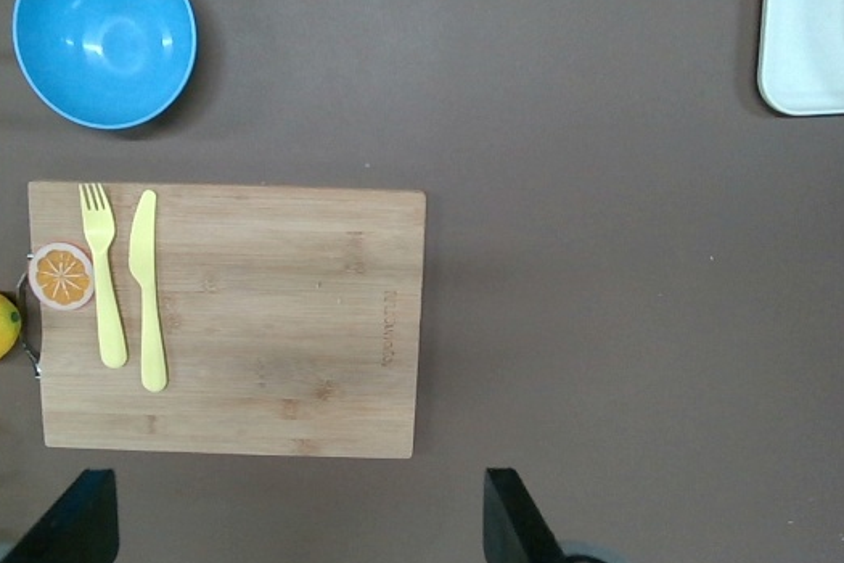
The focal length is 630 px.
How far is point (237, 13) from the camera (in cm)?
50.6
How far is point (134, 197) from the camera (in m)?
0.517
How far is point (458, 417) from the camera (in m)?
0.566
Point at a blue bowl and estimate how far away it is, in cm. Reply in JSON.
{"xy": [105, 29], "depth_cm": 49.7}
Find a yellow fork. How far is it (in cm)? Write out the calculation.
Position in the image: (105, 274)
Edge pixels: (94, 184), (117, 367)
Apparent size = √((117 − 94)² + (367 − 184)²) = 184 px
Real size ≈ 16.0 cm
Distance from the camera = focal length × real size ÷ apparent size = 630 × 16.0 ÷ 184 = 54.8 cm
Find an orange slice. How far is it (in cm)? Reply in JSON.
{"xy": [63, 274], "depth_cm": 52.8}
